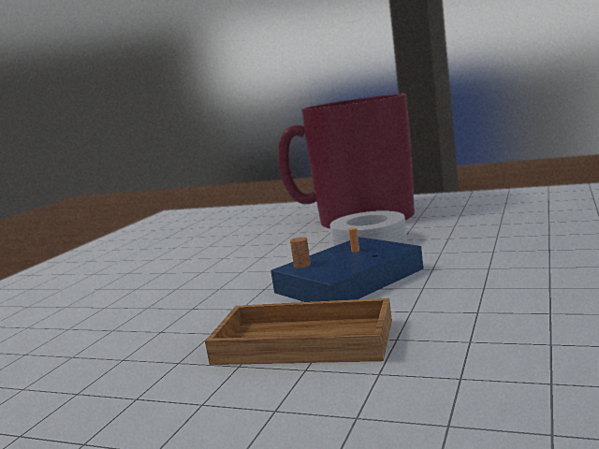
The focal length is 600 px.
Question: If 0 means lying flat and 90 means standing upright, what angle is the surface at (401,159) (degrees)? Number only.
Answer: 88

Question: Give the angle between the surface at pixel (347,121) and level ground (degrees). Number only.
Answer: 90

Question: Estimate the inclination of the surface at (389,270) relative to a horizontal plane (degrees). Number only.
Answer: 90

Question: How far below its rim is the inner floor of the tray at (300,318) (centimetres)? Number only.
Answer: 1.0

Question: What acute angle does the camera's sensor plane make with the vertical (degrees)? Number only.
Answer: 13

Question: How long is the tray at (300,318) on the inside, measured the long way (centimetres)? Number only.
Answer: 8.0

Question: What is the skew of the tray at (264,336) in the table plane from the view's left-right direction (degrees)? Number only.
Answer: 14

